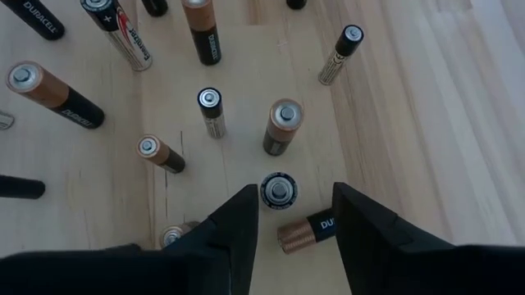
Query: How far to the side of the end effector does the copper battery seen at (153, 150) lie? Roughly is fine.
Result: 2 in left
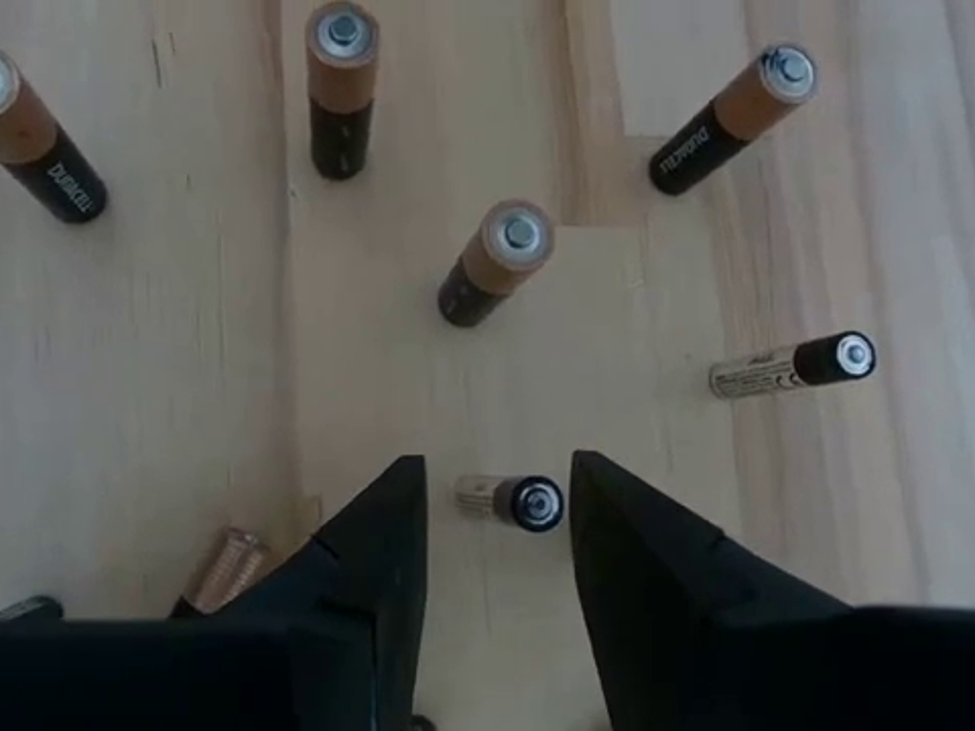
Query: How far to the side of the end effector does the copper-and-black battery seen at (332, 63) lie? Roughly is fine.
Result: 1 in left
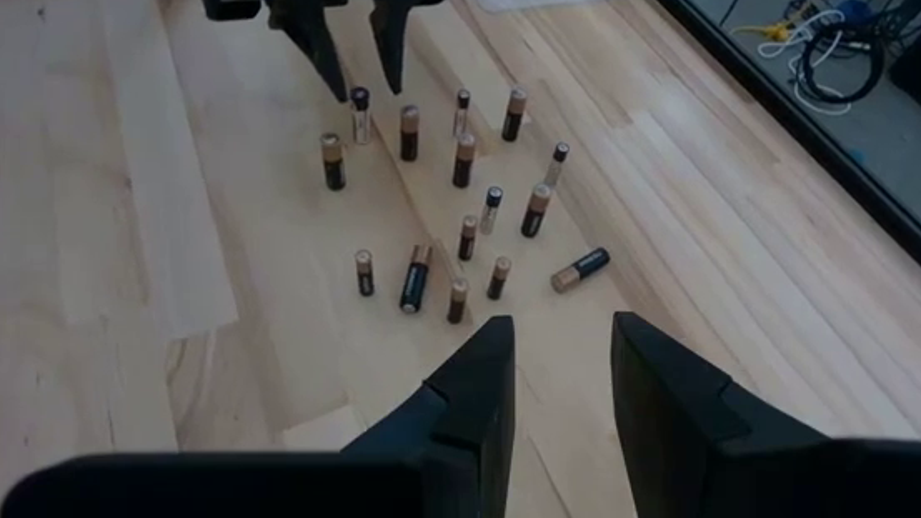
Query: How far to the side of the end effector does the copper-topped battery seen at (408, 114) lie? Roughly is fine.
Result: 3 in left
